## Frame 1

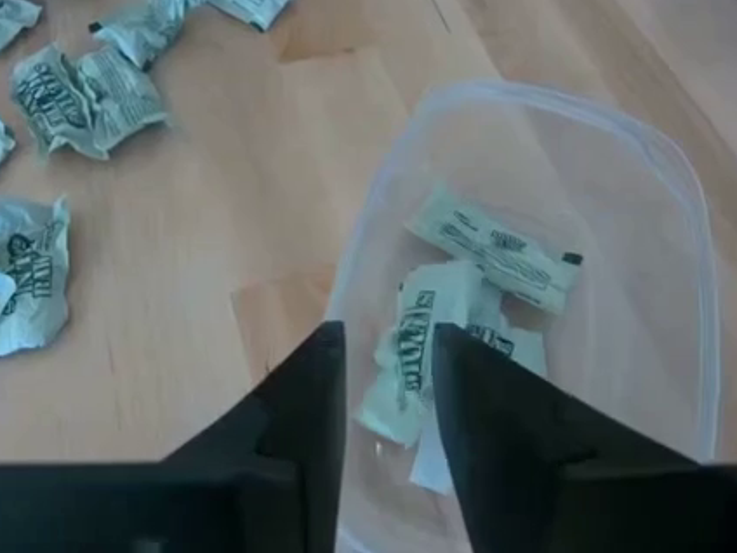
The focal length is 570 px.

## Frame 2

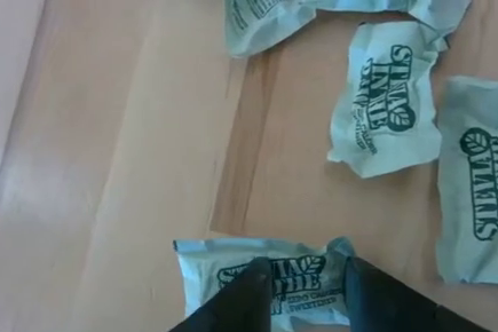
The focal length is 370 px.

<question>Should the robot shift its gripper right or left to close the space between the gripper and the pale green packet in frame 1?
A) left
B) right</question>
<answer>A)</answer>
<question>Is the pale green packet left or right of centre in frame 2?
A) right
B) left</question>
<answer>A)</answer>
